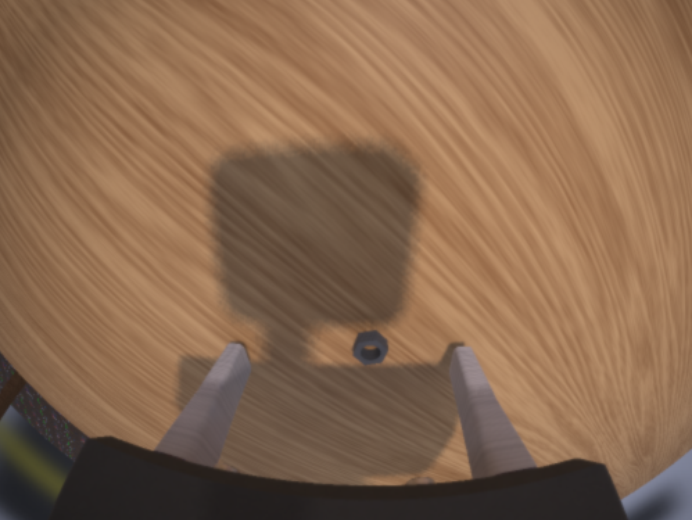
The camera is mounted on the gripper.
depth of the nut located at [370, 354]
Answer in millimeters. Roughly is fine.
about 93 mm
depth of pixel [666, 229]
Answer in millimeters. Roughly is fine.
about 67 mm
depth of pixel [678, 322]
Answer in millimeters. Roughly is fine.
about 84 mm
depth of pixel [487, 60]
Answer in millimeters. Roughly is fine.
about 56 mm
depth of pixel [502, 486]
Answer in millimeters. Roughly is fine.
about 32 mm
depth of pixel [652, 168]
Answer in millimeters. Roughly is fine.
about 59 mm
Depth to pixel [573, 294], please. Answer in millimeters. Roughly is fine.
about 82 mm
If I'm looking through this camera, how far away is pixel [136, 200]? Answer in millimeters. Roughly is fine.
about 77 mm
